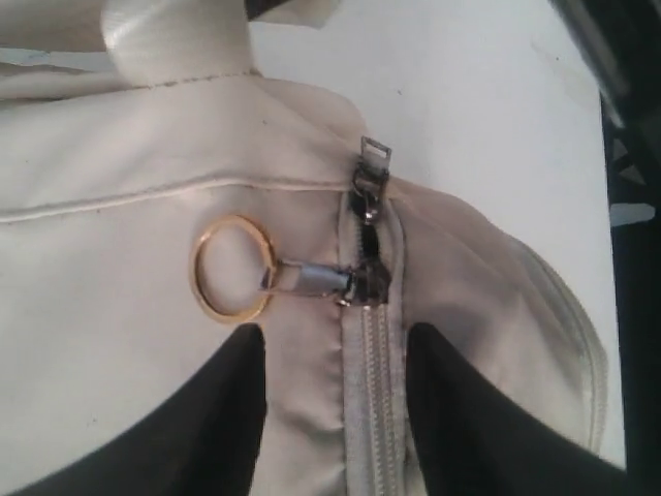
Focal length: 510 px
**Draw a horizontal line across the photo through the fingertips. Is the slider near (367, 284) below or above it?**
above

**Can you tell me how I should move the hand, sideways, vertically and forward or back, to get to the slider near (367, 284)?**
1cm right / 1cm up / 2cm forward

